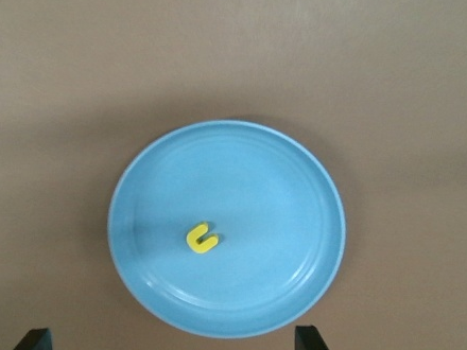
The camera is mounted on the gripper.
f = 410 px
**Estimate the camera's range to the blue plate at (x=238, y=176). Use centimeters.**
Somewhere near 34.5 cm.

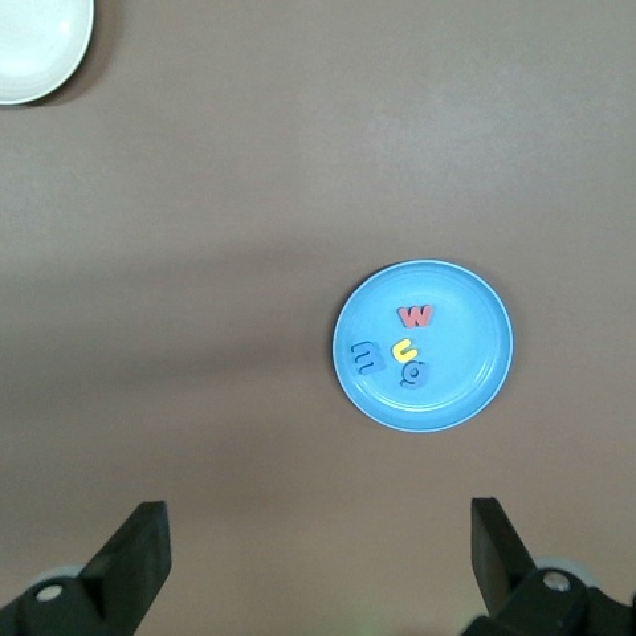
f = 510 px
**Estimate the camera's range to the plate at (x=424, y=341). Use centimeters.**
Somewhere near 58.0 cm.

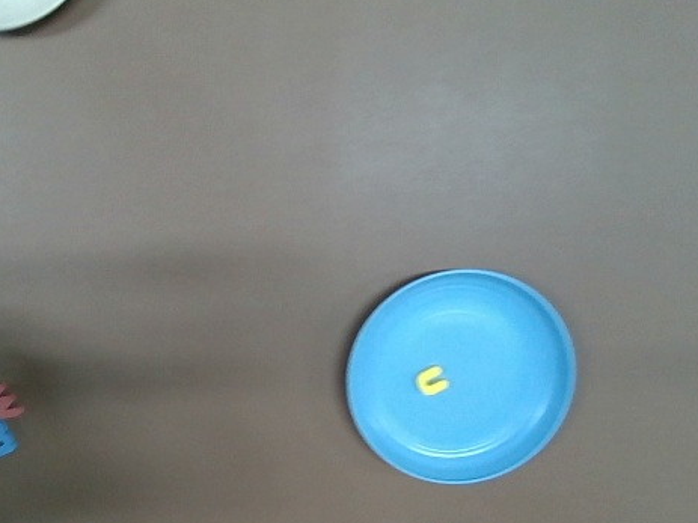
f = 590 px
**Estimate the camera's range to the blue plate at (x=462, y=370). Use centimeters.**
Somewhere near 52.9 cm.

